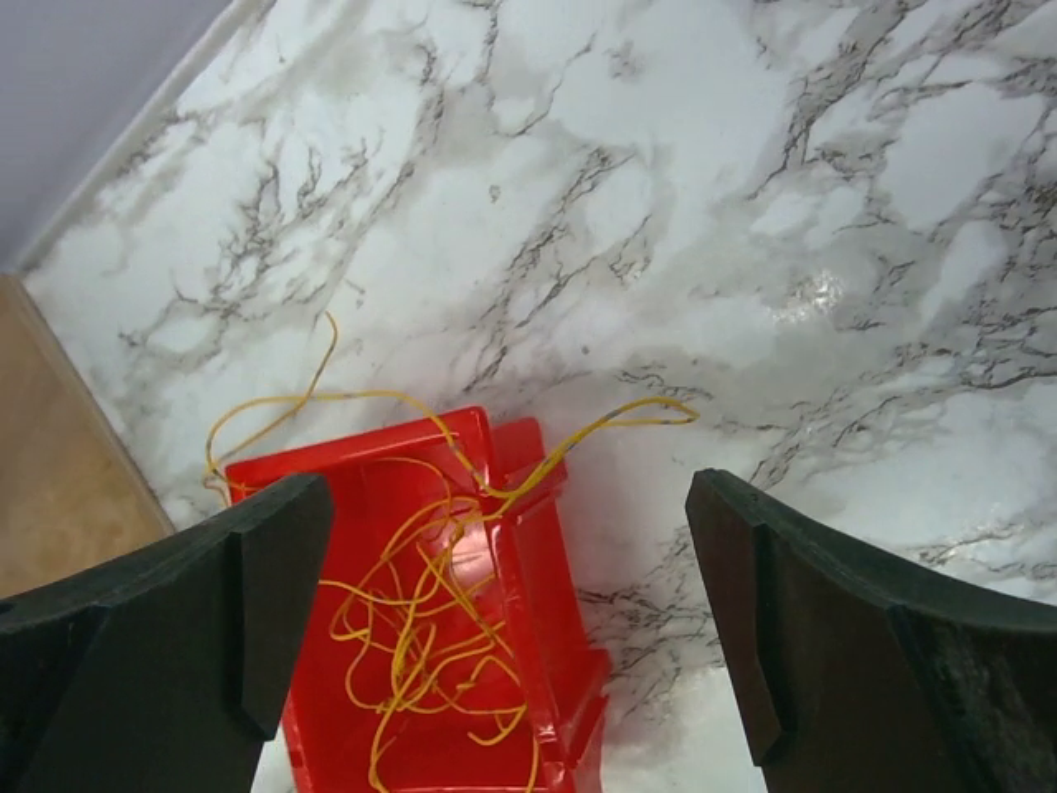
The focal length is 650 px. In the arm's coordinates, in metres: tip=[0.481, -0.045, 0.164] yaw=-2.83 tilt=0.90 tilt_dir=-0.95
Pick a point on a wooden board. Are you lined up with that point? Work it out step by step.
Wooden board: at (78, 508)
Where the gripper would land if lowered vertically: (638, 434)
Offset right in the picture: about -0.341 m
Offset up in the picture: about -0.050 m
Picture right, in the arm's axes = (cos(yaw), sin(yaw)) = (cos(-2.83), sin(-2.83)) = (-0.952, -0.307)
Picture up, in the arm's axes = (-sin(yaw), cos(yaw)) = (0.307, -0.952)
Move = offset right * picture right + offset up * picture up = -0.341 * (-0.952, -0.307) + (-0.050) * (0.307, -0.952) = (0.309, 0.152) m
Goal = tip + move = (0.481, -0.045) + (0.309, 0.152) = (0.790, 0.107) m
Distance to move = sqrt(0.309^2 + 0.152^2) = 0.344 m
Lined up (within 0.02 m)? 0.344 >= 0.02, so no
